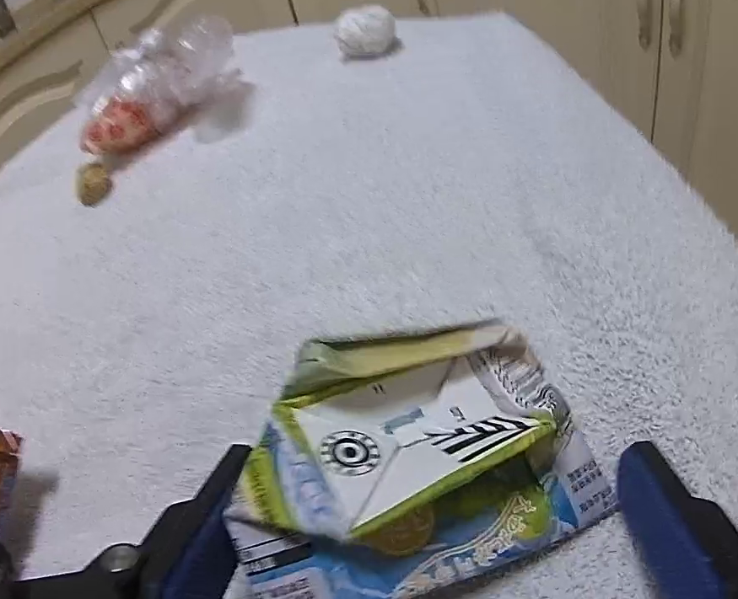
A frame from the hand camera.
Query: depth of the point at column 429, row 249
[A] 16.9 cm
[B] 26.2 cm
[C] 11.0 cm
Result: A
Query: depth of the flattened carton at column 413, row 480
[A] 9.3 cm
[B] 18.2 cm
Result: A
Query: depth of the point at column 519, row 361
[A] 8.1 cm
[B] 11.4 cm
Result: B
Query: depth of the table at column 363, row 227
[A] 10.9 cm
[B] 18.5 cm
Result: B
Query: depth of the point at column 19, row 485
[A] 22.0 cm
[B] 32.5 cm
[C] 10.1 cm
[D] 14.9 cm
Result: D
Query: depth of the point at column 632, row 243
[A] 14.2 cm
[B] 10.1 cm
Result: A
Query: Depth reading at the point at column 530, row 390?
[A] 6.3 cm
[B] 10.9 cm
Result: B
